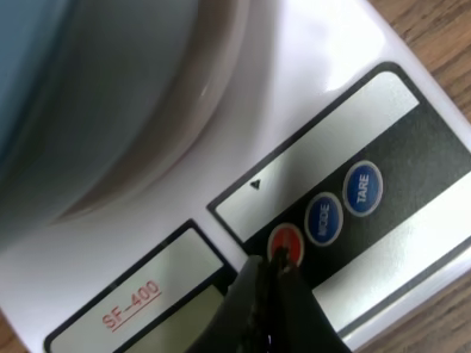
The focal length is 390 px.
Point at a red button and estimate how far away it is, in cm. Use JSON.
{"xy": [286, 237], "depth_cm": 11.4}
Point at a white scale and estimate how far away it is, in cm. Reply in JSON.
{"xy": [339, 158], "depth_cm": 11.0}
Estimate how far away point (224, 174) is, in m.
0.114
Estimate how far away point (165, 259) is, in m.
0.118
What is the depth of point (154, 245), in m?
0.118
